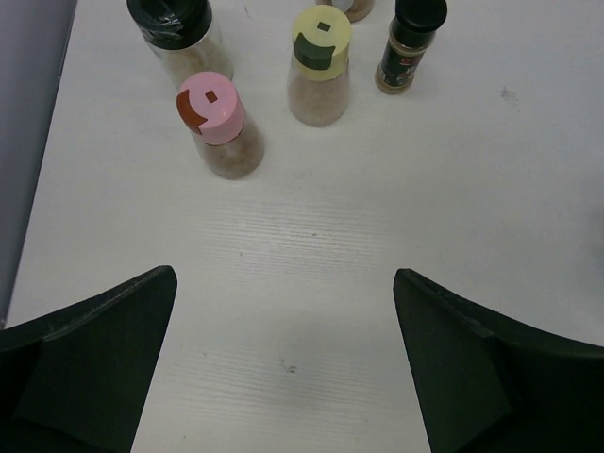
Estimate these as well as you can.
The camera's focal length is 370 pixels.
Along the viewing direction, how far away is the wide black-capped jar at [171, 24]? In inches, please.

Close to 11.0 in.

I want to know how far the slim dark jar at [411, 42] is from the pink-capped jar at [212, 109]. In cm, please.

Roughly 17.1 cm in a straight line.

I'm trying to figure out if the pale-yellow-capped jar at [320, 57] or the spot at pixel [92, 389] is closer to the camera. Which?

That would be the spot at pixel [92, 389].

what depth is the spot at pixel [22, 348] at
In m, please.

0.069 m.

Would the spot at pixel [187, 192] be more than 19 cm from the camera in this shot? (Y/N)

Y.

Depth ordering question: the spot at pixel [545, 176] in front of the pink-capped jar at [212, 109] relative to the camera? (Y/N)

N.

